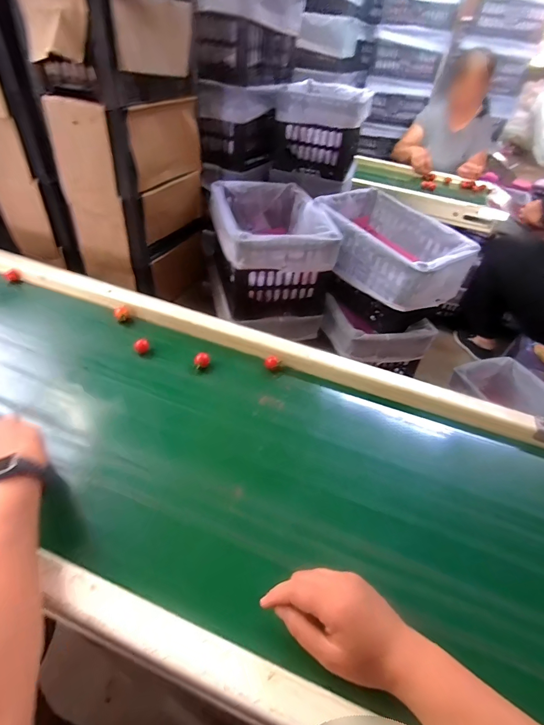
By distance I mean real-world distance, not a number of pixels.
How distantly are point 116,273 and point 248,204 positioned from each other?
15.80 inches

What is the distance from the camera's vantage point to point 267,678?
0.994 feet

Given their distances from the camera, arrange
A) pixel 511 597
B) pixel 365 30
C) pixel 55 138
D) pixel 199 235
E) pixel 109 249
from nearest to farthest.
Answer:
pixel 511 597
pixel 55 138
pixel 109 249
pixel 199 235
pixel 365 30

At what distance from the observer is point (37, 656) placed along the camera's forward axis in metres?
0.276

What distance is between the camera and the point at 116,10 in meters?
0.588

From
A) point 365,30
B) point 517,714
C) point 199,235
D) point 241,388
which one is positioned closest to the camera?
point 517,714

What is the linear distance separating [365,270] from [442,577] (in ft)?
2.173

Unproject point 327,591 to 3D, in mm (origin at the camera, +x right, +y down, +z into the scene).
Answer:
(47, 194, 309)

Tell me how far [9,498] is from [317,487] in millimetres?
332

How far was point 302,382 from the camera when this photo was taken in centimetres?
60.1

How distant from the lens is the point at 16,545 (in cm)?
31.2

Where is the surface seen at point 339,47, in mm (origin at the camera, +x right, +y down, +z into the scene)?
(300, -1400, 1627)

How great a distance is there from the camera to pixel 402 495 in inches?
18.61

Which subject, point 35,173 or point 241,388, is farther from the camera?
point 35,173

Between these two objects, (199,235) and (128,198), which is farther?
(199,235)

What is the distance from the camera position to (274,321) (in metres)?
0.910

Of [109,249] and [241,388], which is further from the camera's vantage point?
[109,249]

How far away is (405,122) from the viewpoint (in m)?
1.843

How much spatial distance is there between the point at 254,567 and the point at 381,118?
2208 millimetres

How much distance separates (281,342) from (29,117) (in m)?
0.678

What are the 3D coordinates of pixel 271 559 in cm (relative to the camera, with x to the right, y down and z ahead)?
(0.0, 22.1, 41.0)

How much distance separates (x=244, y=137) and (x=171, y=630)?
1.107 meters

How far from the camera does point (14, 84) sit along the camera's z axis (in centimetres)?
69.2
